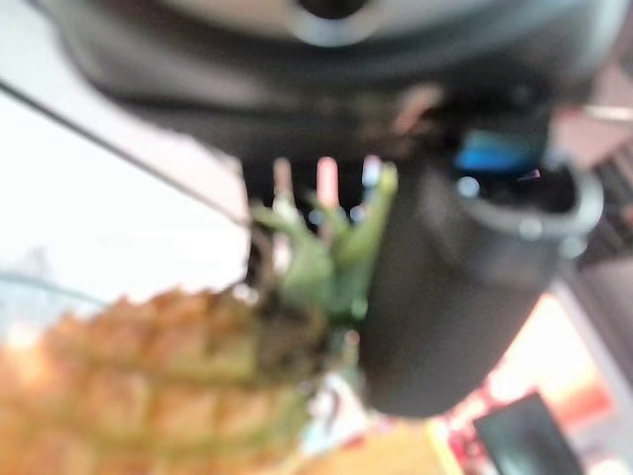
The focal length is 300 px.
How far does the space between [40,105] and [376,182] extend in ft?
3.07

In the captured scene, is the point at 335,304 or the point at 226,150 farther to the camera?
the point at 335,304

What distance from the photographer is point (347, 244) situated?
0.328 ft

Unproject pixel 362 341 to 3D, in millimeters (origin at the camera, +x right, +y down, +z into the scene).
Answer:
(9, 26, 83)

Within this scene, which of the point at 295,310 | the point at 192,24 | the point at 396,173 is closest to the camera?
the point at 192,24

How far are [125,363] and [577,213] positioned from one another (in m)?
0.10

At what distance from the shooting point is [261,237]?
0.11m

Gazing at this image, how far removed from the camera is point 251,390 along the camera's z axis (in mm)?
80

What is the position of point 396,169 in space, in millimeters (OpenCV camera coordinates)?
(14, -17, 64)

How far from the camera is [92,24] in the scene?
44 mm

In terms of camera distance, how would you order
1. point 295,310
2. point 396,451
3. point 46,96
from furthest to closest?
point 46,96
point 396,451
point 295,310

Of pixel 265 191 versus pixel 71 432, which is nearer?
pixel 71 432

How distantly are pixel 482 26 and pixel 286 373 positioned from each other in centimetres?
8.7

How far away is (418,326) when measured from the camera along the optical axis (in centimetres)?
6.3

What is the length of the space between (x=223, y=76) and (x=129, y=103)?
2.0 cm

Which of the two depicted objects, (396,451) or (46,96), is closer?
(396,451)

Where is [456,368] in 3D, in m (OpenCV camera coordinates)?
(0.028, 0.027, 0.067)

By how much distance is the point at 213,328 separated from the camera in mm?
86

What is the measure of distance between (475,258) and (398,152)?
0.088 ft

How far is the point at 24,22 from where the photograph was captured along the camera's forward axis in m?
0.56

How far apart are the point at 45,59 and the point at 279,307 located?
938 mm

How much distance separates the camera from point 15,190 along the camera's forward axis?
0.53 metres

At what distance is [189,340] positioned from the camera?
82 mm
